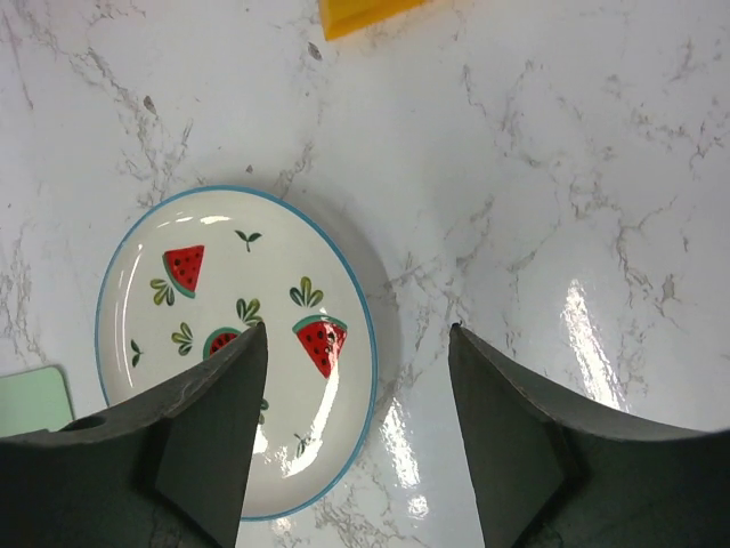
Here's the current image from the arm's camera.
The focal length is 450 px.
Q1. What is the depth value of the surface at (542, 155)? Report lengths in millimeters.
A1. About 222 mm.

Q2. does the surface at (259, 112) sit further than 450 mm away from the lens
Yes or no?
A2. No.

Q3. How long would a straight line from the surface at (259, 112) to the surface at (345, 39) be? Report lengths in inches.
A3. Estimated: 2.7 in.

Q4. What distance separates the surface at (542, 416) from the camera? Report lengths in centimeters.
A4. About 7.6 cm from the camera.

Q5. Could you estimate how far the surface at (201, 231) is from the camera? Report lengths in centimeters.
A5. Depth: 28.9 cm.

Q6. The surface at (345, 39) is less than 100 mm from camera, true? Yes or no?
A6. No.

